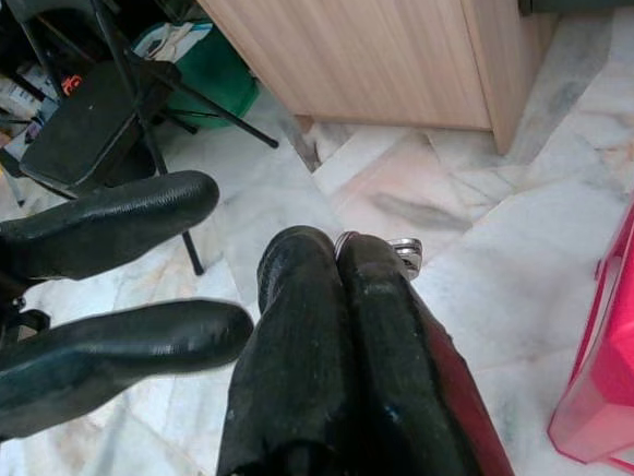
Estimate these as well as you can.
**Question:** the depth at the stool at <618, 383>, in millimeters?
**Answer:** Around 334 millimeters.

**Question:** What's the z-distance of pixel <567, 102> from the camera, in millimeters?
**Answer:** Around 937 millimeters.

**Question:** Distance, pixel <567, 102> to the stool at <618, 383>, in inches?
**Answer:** Around 31 inches.

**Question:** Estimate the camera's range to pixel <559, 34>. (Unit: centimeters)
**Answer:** Around 102 centimeters.

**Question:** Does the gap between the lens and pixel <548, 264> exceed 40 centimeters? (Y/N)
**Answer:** Y.

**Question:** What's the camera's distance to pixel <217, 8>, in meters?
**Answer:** Around 0.92 meters.

